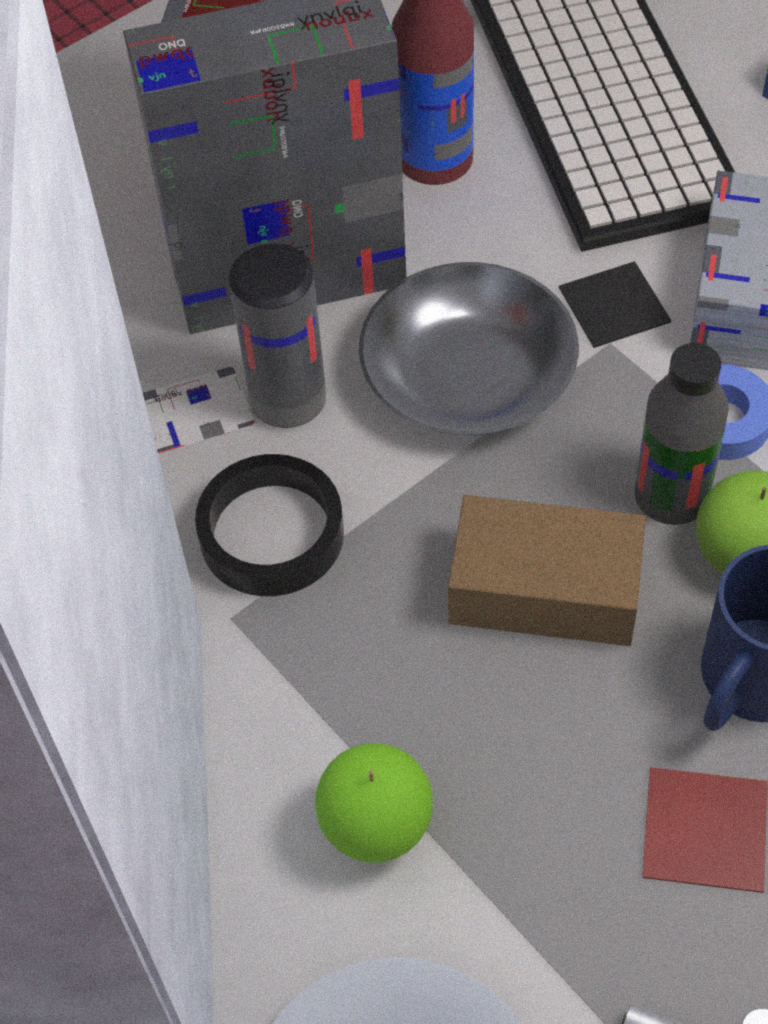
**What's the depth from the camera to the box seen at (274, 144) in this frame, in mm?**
1098

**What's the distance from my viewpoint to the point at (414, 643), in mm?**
1083

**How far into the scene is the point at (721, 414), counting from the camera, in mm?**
1044

